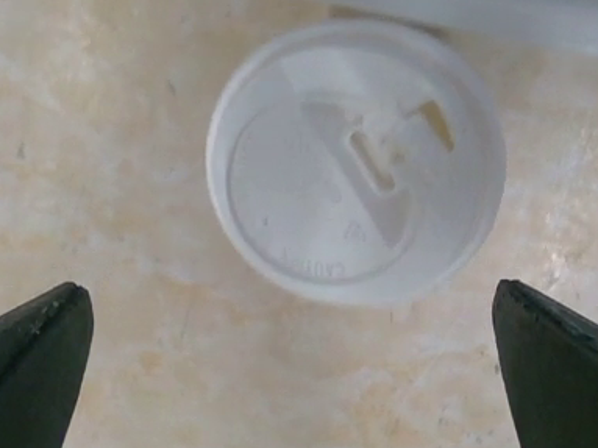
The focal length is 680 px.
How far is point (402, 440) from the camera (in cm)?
35.4
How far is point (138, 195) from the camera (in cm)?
34.3
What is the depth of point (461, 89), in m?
0.18
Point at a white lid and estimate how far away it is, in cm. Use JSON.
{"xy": [356, 150], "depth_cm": 19.2}
